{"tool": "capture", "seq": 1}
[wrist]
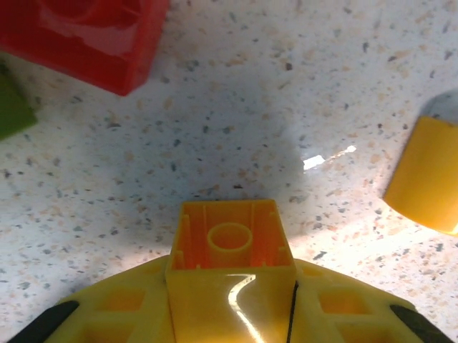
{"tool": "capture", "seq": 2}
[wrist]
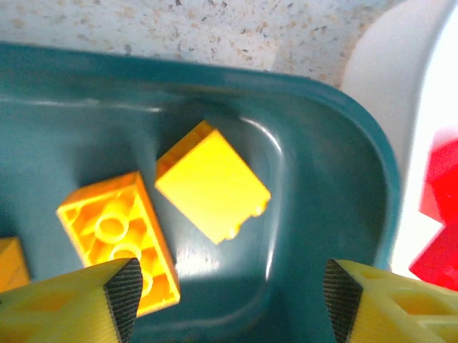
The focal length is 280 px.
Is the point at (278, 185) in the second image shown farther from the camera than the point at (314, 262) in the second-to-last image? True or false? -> true
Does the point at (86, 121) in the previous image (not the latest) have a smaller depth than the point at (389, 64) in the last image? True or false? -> true
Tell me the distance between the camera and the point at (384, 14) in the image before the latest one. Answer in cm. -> 7.4 cm
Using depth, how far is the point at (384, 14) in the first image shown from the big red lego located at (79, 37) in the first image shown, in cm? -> 7.6 cm
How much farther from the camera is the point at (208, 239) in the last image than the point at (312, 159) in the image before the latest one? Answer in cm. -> 6.3 cm
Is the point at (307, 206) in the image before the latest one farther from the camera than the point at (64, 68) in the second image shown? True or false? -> true
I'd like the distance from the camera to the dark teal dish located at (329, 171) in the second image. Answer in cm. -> 11.9 cm
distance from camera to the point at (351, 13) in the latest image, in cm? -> 13.7 cm
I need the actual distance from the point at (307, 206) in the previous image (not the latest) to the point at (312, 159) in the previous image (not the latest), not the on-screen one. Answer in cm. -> 1.8 cm
